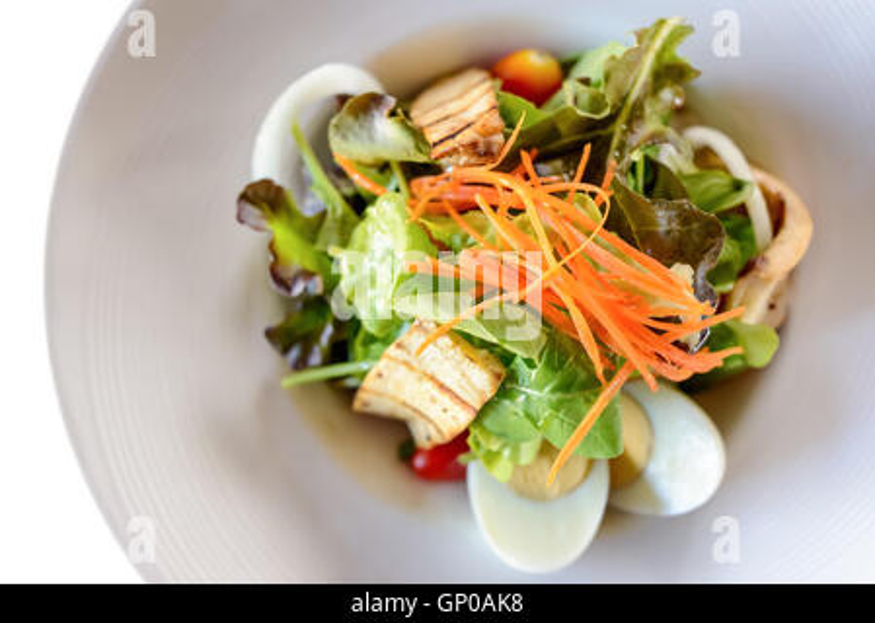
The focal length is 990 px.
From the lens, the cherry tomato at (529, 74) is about 31.9 cm away.
